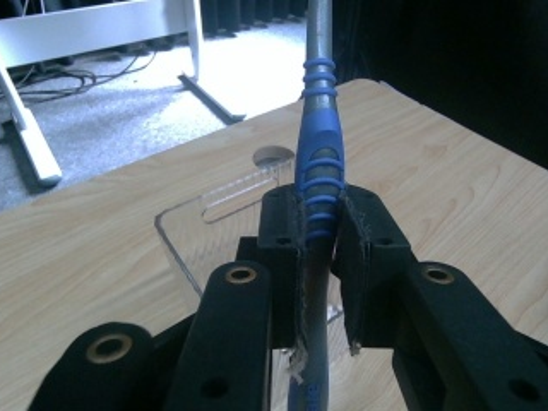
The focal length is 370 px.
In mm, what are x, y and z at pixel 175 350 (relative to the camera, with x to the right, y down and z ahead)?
(-18, 27, 68)

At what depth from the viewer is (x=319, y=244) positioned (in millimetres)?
99

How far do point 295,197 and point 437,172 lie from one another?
14.37 inches

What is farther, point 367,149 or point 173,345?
point 367,149

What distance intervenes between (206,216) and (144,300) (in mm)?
115

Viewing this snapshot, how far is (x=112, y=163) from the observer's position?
131.5 cm

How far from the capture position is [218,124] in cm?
151.9

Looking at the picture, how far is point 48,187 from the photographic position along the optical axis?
123.9 cm

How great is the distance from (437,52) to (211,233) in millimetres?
1319

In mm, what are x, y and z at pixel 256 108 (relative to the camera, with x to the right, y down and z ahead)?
(-77, -419, 1617)

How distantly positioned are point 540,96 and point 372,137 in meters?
0.934

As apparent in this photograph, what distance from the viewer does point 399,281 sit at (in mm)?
76

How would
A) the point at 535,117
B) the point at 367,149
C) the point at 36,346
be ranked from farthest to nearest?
1. the point at 535,117
2. the point at 367,149
3. the point at 36,346

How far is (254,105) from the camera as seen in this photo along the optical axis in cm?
164.1

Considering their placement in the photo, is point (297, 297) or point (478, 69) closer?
point (297, 297)

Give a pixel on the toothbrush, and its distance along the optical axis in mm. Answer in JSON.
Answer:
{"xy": [322, 163], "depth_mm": 99}

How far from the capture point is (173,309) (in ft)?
0.928

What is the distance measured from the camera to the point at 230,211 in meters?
0.226
